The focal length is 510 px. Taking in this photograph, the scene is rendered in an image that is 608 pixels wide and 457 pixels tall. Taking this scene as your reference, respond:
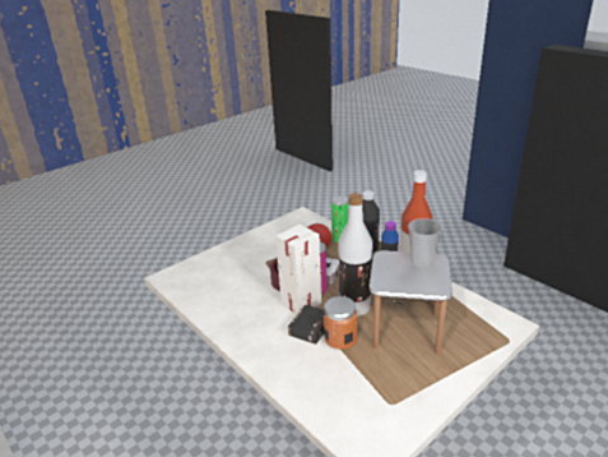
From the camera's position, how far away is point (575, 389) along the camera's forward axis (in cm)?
190.2

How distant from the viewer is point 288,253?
3.771ft

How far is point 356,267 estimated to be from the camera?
3.747 feet

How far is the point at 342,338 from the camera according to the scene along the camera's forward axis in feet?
3.602

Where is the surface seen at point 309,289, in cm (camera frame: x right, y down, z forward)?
(1.3, 14.4, 120.7)

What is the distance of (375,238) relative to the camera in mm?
1425

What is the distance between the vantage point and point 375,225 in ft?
4.602

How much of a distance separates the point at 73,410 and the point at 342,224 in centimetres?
129.2

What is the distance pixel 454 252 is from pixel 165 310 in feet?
5.001

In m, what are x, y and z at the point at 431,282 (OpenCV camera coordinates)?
(0.264, 0.113, 1.046)

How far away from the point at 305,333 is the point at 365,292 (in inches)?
6.70

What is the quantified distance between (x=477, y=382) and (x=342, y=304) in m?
0.315

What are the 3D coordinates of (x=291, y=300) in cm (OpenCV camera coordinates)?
(-3.0, 17.2, 122.0)

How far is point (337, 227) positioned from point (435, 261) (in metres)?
0.409

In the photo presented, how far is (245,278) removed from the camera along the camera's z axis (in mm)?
1368

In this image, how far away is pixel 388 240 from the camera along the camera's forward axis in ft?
4.414

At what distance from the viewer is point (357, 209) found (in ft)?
3.591
